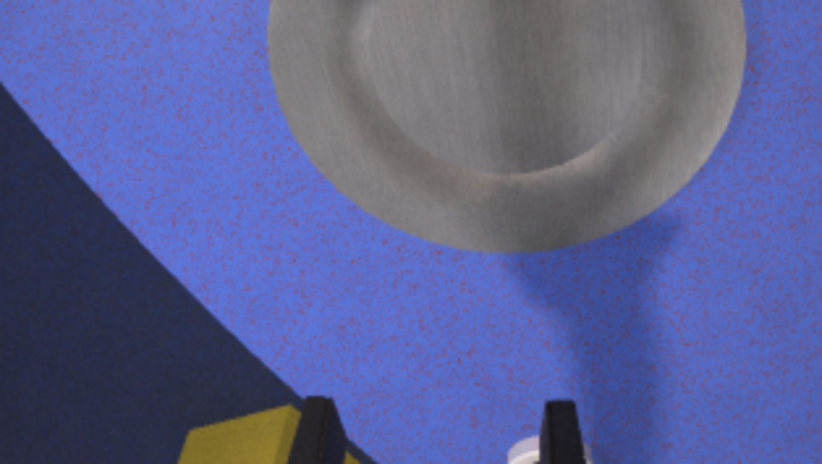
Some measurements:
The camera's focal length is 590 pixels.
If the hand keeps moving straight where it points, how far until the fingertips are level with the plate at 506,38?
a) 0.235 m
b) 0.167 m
a)
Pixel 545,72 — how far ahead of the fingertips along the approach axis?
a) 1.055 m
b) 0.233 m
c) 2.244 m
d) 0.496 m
b)
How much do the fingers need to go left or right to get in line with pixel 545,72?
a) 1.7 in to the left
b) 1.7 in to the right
b)
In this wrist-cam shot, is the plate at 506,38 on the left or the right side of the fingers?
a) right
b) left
a)
